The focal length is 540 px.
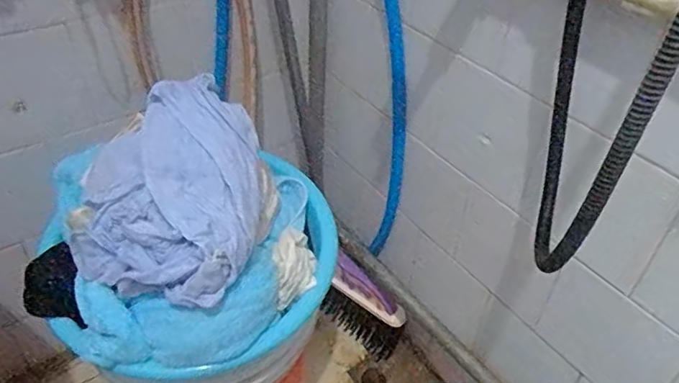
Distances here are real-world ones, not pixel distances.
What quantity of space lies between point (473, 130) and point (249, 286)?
32.7 cm

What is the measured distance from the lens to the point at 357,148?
0.950 metres

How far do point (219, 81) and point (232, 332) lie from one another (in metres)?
0.454

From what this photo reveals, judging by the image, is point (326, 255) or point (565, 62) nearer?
point (565, 62)

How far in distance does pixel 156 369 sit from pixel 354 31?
0.564 meters

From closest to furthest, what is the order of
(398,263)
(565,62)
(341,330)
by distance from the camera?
(565,62)
(398,263)
(341,330)

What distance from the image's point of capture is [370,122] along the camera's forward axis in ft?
3.043

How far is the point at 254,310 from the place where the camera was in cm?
55.7

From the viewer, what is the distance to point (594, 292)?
0.611m

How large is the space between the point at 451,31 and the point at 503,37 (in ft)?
0.245

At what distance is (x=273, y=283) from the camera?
1.880ft

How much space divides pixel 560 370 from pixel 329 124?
51.9 centimetres

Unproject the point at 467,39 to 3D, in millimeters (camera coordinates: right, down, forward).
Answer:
(147, -174, 624)

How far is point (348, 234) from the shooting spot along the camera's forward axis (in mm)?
983

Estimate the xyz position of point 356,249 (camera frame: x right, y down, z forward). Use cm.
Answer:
(3.0, 10.3, 96.6)

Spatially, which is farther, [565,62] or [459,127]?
[459,127]

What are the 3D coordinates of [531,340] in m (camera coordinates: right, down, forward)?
(0.254, 0.198, 0.723)

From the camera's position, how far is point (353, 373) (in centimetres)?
101.1

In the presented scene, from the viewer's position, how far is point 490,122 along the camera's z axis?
2.093 feet

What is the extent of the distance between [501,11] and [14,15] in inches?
21.47

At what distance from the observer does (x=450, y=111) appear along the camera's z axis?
686 mm

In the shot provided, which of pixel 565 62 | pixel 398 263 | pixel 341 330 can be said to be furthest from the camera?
pixel 341 330

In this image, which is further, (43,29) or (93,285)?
(43,29)
